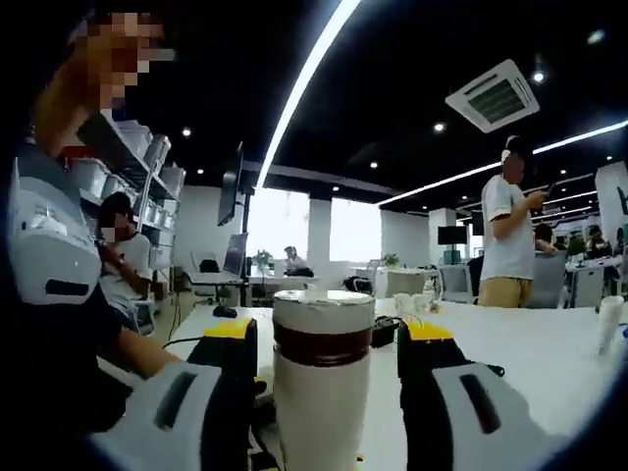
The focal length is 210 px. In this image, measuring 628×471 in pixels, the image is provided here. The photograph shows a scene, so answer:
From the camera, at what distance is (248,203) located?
113.5cm

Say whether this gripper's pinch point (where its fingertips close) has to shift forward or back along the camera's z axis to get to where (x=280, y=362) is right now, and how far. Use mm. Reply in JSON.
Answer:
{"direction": "back", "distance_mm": 28}

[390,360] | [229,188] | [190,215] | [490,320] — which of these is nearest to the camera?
[390,360]

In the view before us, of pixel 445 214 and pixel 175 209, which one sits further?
pixel 445 214

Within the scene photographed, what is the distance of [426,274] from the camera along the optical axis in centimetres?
322.8

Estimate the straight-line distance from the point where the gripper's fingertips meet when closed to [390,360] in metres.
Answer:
0.407

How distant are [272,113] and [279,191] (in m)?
2.289

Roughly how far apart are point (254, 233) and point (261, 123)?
7.529 feet

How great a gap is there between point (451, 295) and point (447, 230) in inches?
77.54

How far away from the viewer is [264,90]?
209.9 cm

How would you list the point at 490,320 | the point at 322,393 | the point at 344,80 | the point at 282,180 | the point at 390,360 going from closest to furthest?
the point at 322,393 < the point at 390,360 < the point at 490,320 < the point at 344,80 < the point at 282,180

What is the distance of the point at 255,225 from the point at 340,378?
441.2 centimetres

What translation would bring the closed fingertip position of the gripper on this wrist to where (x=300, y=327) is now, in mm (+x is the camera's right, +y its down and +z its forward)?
(-23, -6, -32)

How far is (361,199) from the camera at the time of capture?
17.674 feet

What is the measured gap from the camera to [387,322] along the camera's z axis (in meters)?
0.551

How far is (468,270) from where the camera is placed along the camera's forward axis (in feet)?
5.385

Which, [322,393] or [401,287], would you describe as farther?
[401,287]

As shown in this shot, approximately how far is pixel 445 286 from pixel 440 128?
2284 millimetres

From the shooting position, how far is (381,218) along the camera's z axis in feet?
17.685

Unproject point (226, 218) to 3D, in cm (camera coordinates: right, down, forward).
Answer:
(-50.0, -5.6, 97.6)

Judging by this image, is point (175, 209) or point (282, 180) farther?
point (282, 180)

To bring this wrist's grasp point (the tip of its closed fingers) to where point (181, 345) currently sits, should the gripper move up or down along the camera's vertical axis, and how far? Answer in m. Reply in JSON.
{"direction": "down", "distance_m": 0.227}

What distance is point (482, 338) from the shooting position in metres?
0.415

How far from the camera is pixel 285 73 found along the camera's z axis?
6.056ft

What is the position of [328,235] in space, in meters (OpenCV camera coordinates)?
(0.105, 0.131, 4.812)

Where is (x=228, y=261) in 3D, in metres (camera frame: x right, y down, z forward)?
(-0.577, 0.194, 1.144)

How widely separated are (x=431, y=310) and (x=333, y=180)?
3910mm
